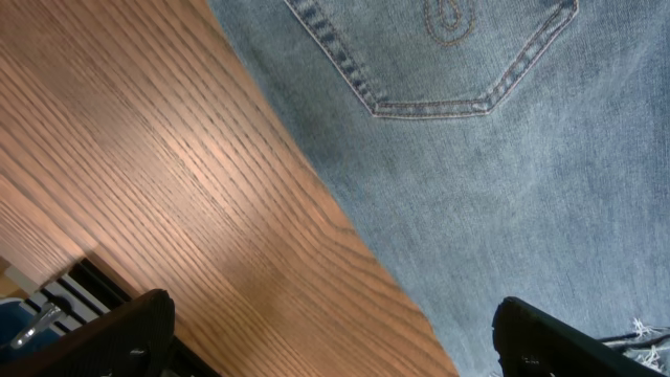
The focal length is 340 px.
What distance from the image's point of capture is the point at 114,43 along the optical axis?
195 mm

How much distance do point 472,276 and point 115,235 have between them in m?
0.270

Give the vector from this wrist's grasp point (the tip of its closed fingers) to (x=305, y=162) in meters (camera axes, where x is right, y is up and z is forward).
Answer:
(-0.019, 0.051, 0.126)

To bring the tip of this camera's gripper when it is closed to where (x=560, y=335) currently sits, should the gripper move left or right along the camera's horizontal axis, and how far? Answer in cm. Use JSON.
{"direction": "right", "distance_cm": 4.7}

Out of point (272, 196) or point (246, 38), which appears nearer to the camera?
point (246, 38)

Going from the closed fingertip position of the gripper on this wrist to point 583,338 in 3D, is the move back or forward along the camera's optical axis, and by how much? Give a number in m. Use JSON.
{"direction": "back", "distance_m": 0.027}

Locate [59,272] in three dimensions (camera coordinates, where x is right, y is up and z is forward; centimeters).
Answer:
(-22.4, -6.8, 27.3)

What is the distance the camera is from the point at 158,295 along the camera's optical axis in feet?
0.292

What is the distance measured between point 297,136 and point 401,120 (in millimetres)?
65

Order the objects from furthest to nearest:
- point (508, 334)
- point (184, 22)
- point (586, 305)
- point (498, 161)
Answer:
point (586, 305), point (498, 161), point (184, 22), point (508, 334)

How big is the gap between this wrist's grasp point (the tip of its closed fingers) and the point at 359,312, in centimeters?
19.4

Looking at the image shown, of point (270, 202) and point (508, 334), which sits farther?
point (270, 202)

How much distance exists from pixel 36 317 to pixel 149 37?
23.0 cm

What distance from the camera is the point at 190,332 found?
0.971ft

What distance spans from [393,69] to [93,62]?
6.96 inches

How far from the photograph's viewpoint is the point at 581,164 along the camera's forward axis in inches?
8.36

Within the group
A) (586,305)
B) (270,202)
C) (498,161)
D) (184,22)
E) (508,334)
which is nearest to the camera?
(508,334)

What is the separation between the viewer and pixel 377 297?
26.9 centimetres

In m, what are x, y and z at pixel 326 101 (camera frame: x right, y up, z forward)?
(-0.006, 0.053, 0.203)

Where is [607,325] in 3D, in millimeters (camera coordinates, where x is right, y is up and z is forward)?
(218, -109, 270)

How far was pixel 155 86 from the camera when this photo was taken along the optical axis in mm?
204

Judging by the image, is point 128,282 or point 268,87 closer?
point 268,87

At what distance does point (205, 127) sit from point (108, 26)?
0.245 feet

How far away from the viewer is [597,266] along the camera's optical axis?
9.67 inches

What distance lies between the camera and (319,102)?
20.4 cm

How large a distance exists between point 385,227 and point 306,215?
57 millimetres

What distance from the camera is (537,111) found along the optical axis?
7.86 inches
